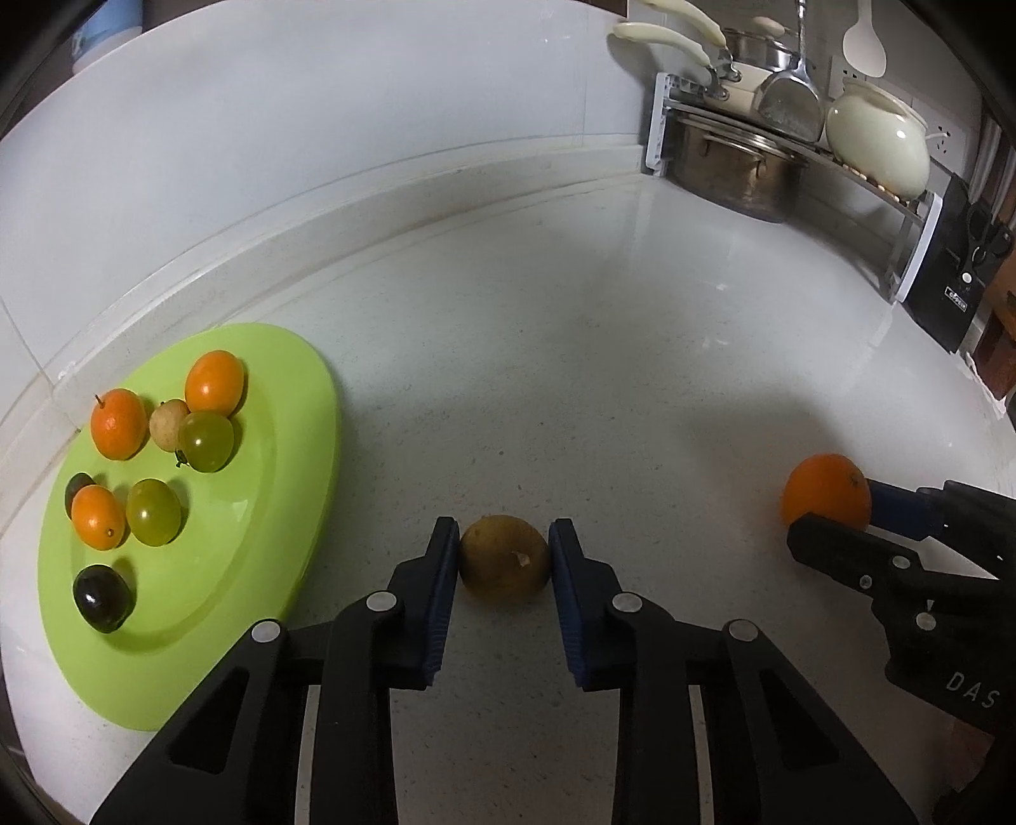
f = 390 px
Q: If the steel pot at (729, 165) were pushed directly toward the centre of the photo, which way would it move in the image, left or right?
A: left
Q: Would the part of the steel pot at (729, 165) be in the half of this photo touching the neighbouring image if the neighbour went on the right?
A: yes
